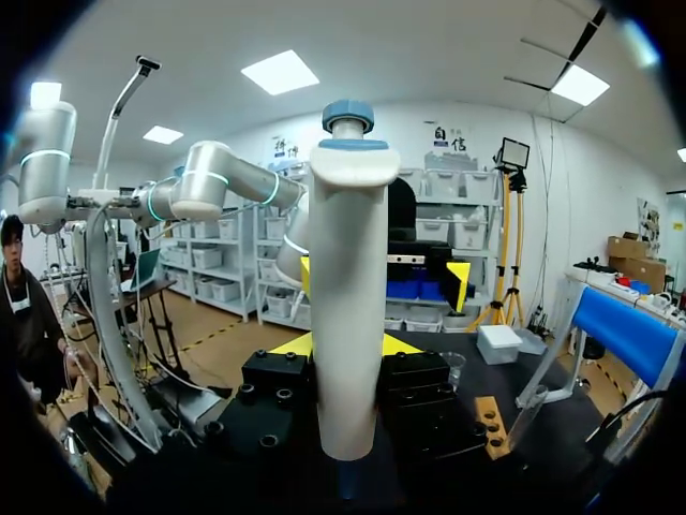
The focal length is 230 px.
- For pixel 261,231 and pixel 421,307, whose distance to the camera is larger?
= pixel 261,231
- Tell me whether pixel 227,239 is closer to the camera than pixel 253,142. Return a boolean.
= true
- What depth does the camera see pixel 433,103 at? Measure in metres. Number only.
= 2.07
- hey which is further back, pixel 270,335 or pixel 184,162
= pixel 184,162
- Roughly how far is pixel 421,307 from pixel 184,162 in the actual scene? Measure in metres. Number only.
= 4.66
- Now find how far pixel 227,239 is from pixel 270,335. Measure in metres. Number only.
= 1.19
